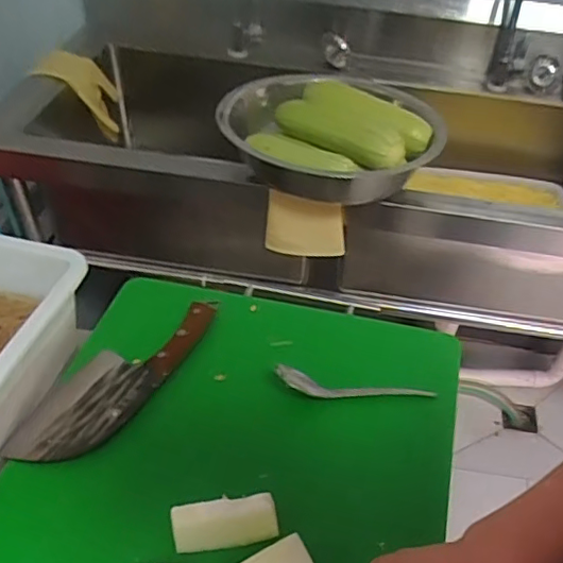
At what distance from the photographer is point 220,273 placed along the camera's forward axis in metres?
1.26

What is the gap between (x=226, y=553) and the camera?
0.48 meters

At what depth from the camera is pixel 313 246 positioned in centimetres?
101.6

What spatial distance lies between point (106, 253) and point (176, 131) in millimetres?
461

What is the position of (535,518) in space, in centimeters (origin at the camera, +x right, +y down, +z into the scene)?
(14.6, 13.5, 31.6)

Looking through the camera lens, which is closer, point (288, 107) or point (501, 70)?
point (288, 107)

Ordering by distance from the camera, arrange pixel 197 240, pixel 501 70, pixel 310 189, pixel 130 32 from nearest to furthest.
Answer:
pixel 310 189, pixel 197 240, pixel 501 70, pixel 130 32

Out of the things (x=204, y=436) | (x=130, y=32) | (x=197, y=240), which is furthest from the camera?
(x=130, y=32)

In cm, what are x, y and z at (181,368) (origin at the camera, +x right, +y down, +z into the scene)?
(-10.5, 9.5, 63.9)

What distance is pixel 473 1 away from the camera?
1.38 meters

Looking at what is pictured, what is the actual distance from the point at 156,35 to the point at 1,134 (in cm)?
56.7

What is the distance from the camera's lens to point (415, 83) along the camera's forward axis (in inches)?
57.31

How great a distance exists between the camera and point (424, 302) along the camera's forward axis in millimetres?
1175

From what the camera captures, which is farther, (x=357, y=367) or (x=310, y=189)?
(x=310, y=189)

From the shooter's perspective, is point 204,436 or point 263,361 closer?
point 204,436

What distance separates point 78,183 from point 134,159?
0.12 m

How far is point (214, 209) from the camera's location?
1.15 meters

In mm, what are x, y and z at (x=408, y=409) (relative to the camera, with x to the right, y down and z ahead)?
(137, 138, 625)

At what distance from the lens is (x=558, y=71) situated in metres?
1.39

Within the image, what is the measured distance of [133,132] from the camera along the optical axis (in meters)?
1.62

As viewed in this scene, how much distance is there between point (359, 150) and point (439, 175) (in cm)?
51.7

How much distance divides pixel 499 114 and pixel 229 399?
1062mm

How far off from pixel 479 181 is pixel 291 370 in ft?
3.02
